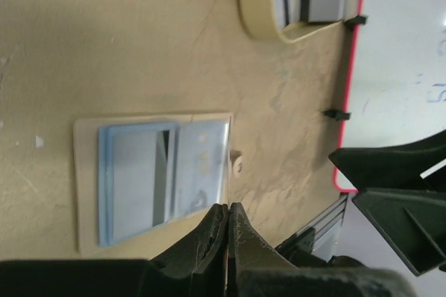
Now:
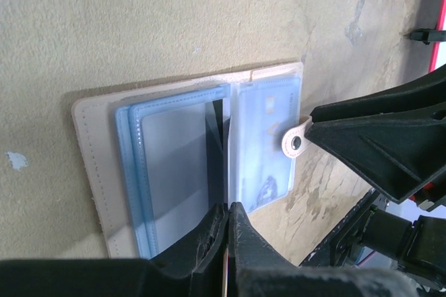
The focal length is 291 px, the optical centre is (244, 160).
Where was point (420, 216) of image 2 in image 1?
[333, 256]
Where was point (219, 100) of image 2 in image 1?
[167, 131]
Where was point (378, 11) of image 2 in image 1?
[297, 92]
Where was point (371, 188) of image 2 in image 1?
[297, 232]
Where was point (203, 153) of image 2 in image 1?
[154, 164]
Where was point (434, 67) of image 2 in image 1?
[342, 137]
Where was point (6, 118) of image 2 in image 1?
[41, 116]
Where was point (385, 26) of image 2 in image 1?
[303, 103]
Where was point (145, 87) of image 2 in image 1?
[123, 114]
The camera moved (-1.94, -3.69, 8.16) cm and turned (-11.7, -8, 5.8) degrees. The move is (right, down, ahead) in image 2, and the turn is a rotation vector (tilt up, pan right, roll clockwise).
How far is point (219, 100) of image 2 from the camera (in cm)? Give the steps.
In image 1: (167, 131)
Lens distortion: small
With the camera's turn undone = (167, 131) rotated by (11.7, 8, -5.8) degrees = (202, 77)
Disparity in y = 77 - 100 = -23 px
Pixels from centre = 77 - 160 = -83 px
Depth = (focal length · move down - pixels from centre · move ahead) / disparity = (291 · (-3.69) - (-83) · 8.16) / (-23) = (-1073.79 - (-677.28)) / (-23) = -396.51 / (-23) = 17.2 cm
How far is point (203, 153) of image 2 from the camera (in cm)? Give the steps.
In image 1: (154, 164)
Lens distortion: small
With the camera's turn undone = (154, 164) rotated by (11.7, 8, -5.8) degrees = (194, 112)
Disparity in y = 112 - 153 = -41 px
Pixels from centre = 112 - 160 = -48 px
Depth = (focal length · move down - pixels from centre · move ahead) / disparity = (291 · (-3.69) - (-48) · 8.16) / (-41) = (-1073.79 - (-391.68)) / (-41) = -682.11 / (-41) = 16.6 cm
